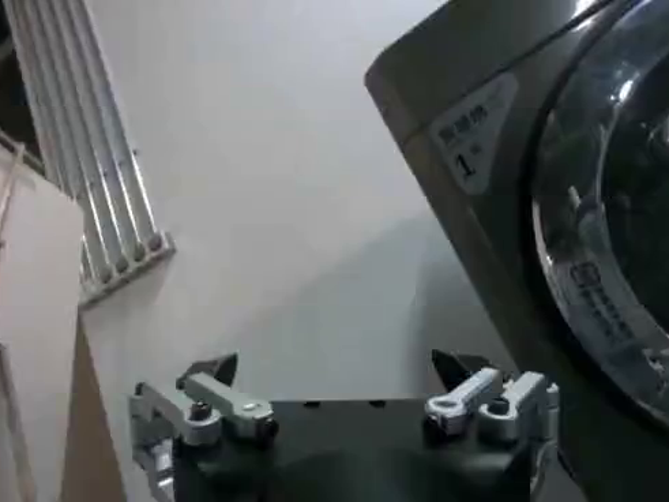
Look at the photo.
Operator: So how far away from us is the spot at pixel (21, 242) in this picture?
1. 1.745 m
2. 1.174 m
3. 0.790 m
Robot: 2.
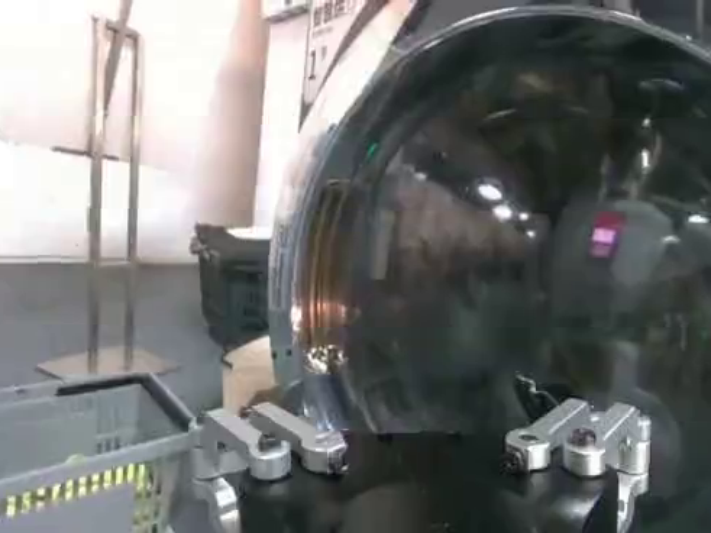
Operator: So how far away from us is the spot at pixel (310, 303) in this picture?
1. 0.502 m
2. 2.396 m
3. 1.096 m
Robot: 1.
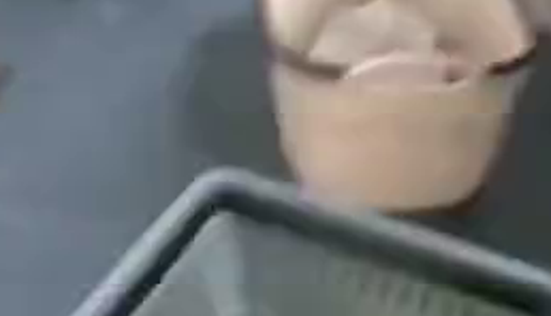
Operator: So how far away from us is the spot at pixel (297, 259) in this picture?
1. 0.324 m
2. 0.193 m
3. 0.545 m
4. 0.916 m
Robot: 3.
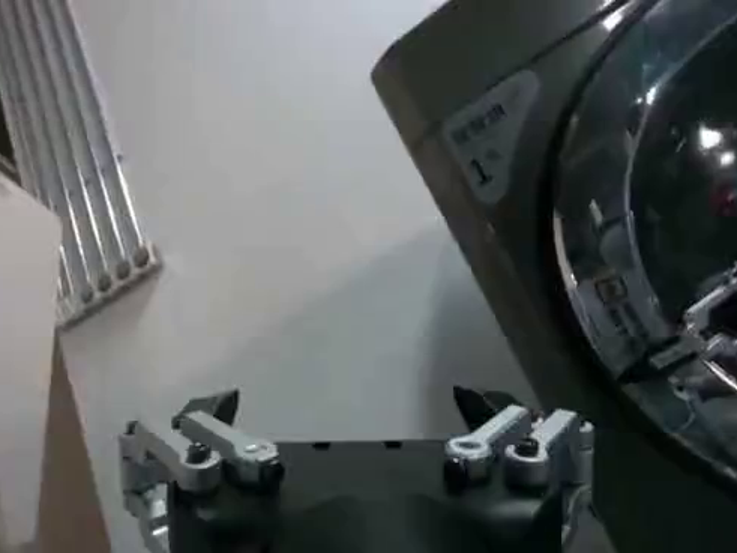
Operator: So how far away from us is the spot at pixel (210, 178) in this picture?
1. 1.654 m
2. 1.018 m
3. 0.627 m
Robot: 1.
